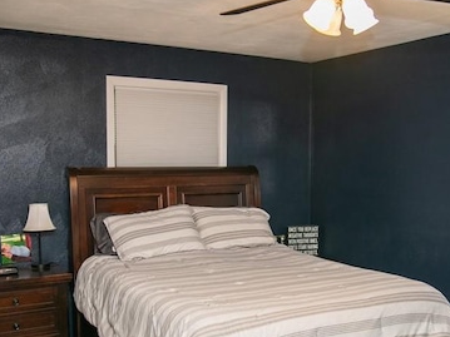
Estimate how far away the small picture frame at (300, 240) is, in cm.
515.6
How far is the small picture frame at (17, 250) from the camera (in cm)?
399.0
